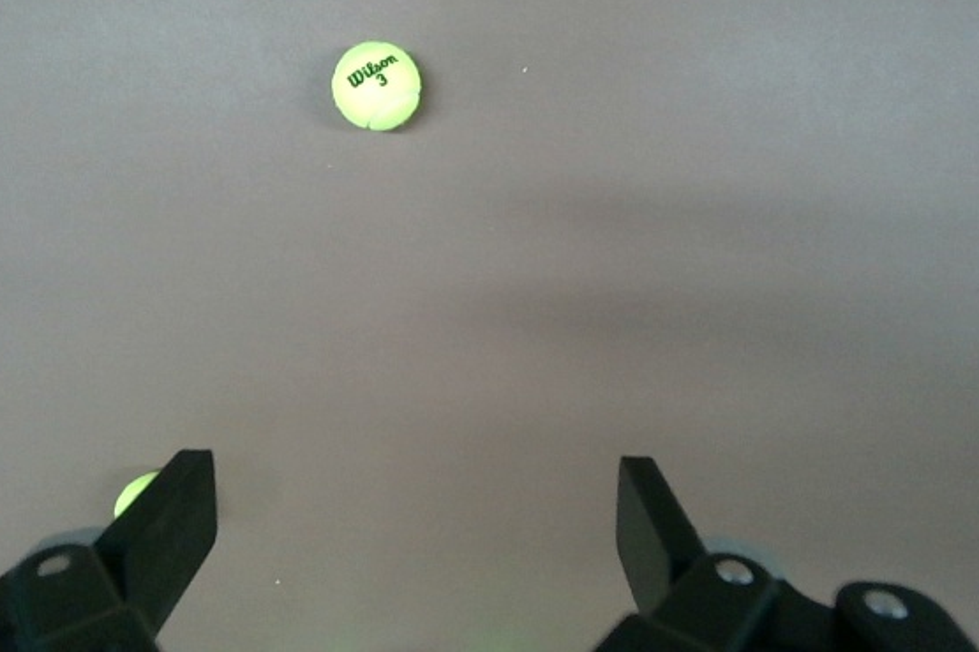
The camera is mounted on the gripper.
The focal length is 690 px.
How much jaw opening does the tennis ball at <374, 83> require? 6.7 cm
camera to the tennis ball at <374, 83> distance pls 51.2 cm
